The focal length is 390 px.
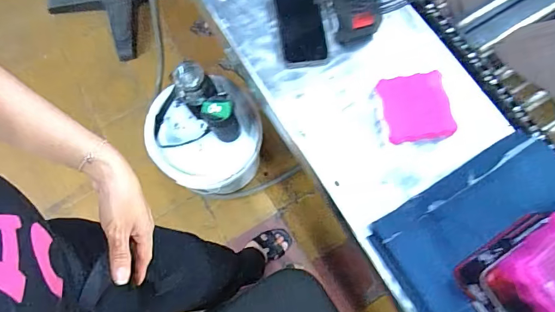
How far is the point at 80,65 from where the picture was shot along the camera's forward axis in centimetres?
146.9

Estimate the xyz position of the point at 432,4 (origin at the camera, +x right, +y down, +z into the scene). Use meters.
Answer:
(0.273, -0.267, 0.680)

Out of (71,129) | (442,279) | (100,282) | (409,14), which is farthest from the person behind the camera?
(409,14)

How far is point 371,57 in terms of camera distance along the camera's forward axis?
63.4cm

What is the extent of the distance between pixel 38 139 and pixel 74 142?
32mm

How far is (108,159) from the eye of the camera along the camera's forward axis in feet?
1.295

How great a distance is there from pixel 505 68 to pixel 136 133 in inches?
45.99

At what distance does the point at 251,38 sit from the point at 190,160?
454mm

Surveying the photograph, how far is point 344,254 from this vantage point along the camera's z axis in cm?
126.8

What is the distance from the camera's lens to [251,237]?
1279 mm

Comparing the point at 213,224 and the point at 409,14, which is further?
the point at 213,224

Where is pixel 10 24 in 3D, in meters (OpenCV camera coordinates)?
(-1.052, -0.520, 1.490)

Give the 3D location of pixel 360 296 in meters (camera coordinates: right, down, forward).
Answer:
(0.256, 0.431, 1.224)

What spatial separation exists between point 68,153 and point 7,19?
4.944ft

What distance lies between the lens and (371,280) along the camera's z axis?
48.58 inches

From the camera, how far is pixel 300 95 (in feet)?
2.026

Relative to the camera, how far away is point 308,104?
2.028 feet

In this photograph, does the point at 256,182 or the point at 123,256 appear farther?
the point at 256,182

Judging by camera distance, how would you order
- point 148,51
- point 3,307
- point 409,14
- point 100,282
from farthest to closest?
point 148,51 > point 409,14 > point 100,282 > point 3,307

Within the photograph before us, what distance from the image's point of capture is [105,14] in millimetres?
1462

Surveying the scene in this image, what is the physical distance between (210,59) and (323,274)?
87.6 centimetres

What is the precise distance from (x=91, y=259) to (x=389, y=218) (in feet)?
1.282

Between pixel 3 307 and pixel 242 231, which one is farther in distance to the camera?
pixel 242 231
